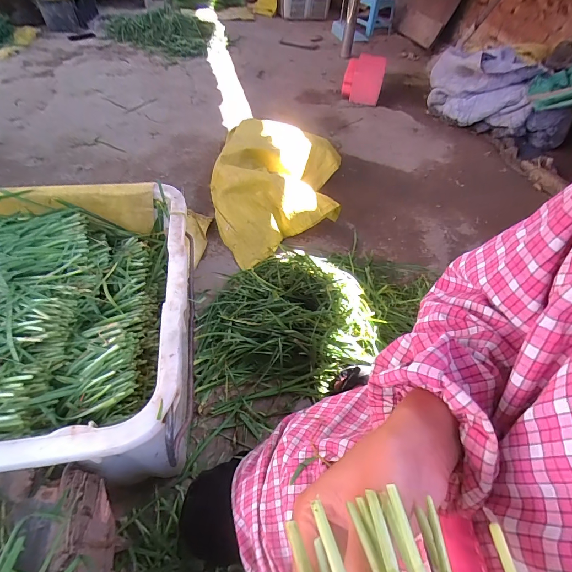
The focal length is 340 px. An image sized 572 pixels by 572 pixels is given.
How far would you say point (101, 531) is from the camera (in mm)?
422

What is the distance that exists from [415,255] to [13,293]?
3.289 feet

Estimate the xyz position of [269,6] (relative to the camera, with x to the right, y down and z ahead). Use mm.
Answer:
(-112, -1859, 2245)

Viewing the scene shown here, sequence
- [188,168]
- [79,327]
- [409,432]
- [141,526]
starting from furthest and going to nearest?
[188,168]
[141,526]
[79,327]
[409,432]

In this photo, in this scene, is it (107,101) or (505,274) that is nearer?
(505,274)

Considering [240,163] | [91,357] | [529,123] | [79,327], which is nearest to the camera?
[91,357]

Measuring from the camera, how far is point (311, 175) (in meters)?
1.187

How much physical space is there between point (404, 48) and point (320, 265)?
197.6 cm

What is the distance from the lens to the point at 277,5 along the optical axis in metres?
2.150

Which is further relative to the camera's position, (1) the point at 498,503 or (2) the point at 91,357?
(2) the point at 91,357

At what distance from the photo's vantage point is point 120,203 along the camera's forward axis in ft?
2.051

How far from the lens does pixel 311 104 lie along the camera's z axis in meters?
1.606

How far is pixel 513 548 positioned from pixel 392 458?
0.273 feet

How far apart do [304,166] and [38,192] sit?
32.32 inches

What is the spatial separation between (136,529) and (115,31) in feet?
8.480

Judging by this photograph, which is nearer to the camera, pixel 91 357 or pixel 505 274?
pixel 505 274

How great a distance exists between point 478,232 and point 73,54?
2.204 metres

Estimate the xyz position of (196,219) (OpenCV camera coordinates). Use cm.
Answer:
(-29.2, -21.7, 110.2)

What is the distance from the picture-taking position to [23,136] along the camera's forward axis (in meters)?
1.359

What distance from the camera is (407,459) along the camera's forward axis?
0.170m

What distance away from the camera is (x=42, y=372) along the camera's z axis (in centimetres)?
43.8

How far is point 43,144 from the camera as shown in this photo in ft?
4.399

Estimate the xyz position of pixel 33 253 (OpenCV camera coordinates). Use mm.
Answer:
(-408, -53, 546)
